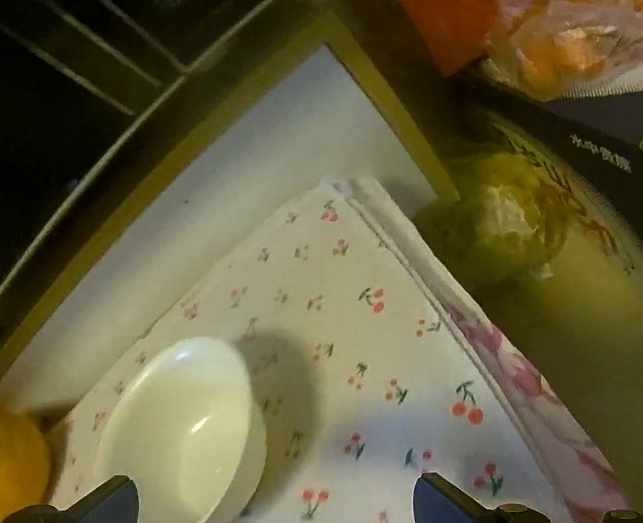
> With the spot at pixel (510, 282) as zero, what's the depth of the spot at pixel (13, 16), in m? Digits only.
-0.354
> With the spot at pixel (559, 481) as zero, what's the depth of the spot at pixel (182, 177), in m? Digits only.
0.194
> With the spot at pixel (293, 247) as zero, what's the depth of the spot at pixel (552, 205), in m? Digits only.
0.219
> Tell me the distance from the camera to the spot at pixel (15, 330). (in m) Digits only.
0.358
